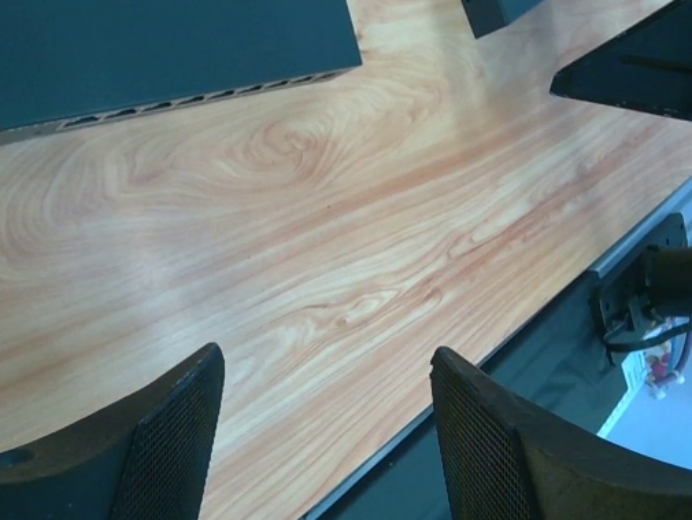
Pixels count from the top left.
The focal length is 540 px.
Input: What depth would a depth sensor at the camera report for pixel column 145, row 394? A rough figure will do. Tell me briefly.
Output: Looks like 103 millimetres.
Input: What's the camera's distance to pixel column 278, row 126? A rough figure will do. Tell me briefly.
Output: It's about 252 millimetres away.
Input: depth of pixel column 7, row 8
A rough figure will do. Tell me briefly.
Output: It's about 161 millimetres away.
Input: Find the distance between pixel column 478, row 426 and the camera. A rough figure will do. Tell me briefly.
Output: The camera is 101 millimetres from pixel column 478, row 426.
Input: What is the distance between the camera and pixel column 377, row 125? A rough figure will do. Tell me briefly.
Output: Looks like 294 millimetres.
Input: Tell me which of pixel column 669, row 217 and pixel column 125, row 51 is more distant from the lens. Tell me briefly.
Output: Pixel column 669, row 217, by depth.
Input: Find the distance between pixel column 125, row 51 and pixel column 145, row 394. A rough figure will do. Tell me briefly.
Output: About 132 millimetres.
